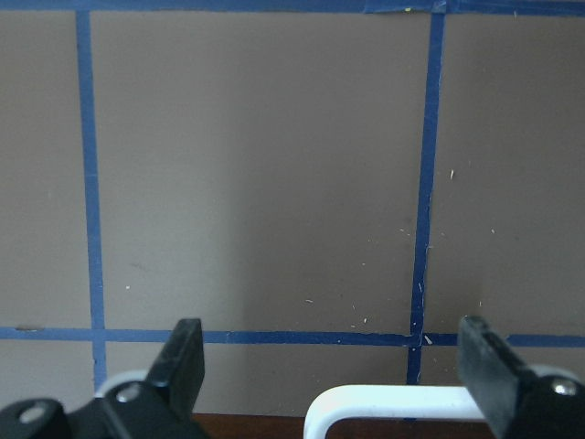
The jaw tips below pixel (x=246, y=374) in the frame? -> no
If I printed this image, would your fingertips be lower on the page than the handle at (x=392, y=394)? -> no
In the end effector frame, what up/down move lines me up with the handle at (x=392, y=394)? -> down: 3.5 centimeters
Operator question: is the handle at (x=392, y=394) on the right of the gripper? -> yes
